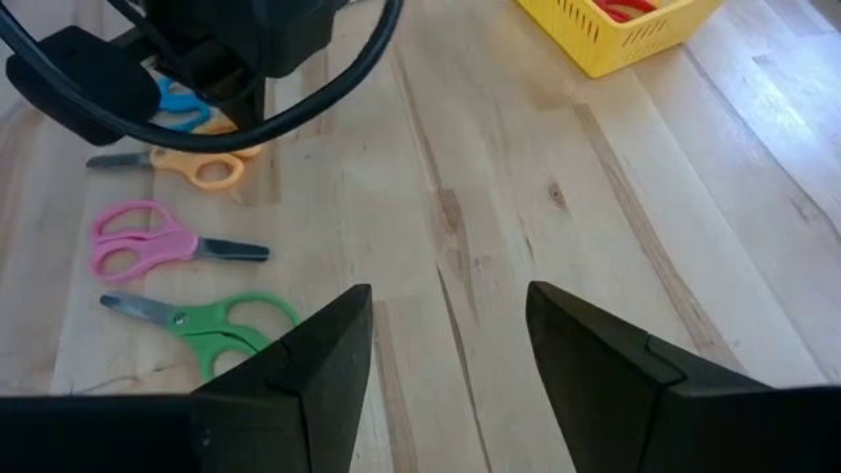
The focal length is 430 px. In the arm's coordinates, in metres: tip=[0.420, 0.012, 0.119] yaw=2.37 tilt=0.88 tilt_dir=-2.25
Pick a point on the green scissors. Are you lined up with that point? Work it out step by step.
Green scissors: at (197, 322)
Where the gripper would land if it went straight down: (466, 390)
Gap right in the image ~ -0.147 m
Gap up in the image ~ 0.035 m
Image right, in the arm's axes = (cos(yaw), sin(yaw)) = (cos(2.37), sin(2.37)) = (-0.717, 0.697)
Image up, in the arm's axes = (-sin(yaw), cos(yaw)) = (-0.697, -0.717)
Move = gap right * image right + gap up * image up = -0.147 * (-0.717, 0.697) + 0.035 * (-0.697, -0.717) = (0.081, -0.128) m
Goal = tip + move = (0.420, 0.012) + (0.081, -0.128) = (0.501, -0.116) m
Length of the move = sqrt(0.081**2 + (-0.128)**2) = 0.151 m
Lined up (within 0.02 m)? 0.151 >= 0.02, so no
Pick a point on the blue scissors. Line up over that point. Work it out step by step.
Blue scissors: at (176, 103)
Where the gripper would land if it went straight down: (466, 390)
Gap right in the image ~ -0.204 m
Gap up in the image ~ 0.204 m
Image right, in the arm's axes = (cos(yaw), sin(yaw)) = (cos(2.37), sin(2.37)) = (-0.717, 0.697)
Image up, in the arm's axes = (-sin(yaw), cos(yaw)) = (-0.697, -0.717)
Move = gap right * image right + gap up * image up = -0.204 * (-0.717, 0.697) + 0.204 * (-0.697, -0.717) = (0.004, -0.288) m
Goal = tip + move = (0.420, 0.012) + (0.004, -0.288) = (0.424, -0.276) m
Length of the move = sqrt(0.004**2 + (-0.288)**2) = 0.288 m
Lined up already (within 0.02 m)? 0.288 >= 0.02, so no
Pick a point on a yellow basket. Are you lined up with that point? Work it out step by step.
Yellow basket: at (606, 45)
Where the gripper would land if it went straight down: (466, 390)
Gap right in the image ~ 0.104 m
Gap up in the image ~ 0.207 m
Image right, in the arm's axes = (cos(yaw), sin(yaw)) = (cos(2.37), sin(2.37)) = (-0.717, 0.697)
Image up, in the arm's axes = (-sin(yaw), cos(yaw)) = (-0.697, -0.717)
Move = gap right * image right + gap up * image up = 0.104 * (-0.717, 0.697) + 0.207 * (-0.697, -0.717) = (-0.219, -0.076) m
Goal = tip + move = (0.420, 0.012) + (-0.219, -0.076) = (0.201, -0.064) m
Length of the move = sqrt((-0.219)**2 + (-0.076)**2) = 0.232 m
Lined up (within 0.02 m)? 0.232 >= 0.02, so no
